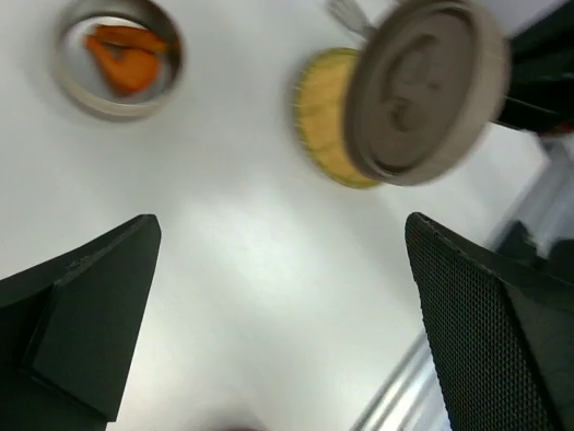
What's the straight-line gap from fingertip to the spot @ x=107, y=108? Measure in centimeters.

Distance is 27.4 cm.

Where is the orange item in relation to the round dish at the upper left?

The orange item is in the round dish.

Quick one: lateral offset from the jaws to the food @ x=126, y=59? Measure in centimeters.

For the food @ x=126, y=59: 14.2 cm left.

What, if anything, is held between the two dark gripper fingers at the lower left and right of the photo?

Nothing is held between those two fingers.

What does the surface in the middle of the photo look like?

It is a plain, smooth white surface, like a tabletop.

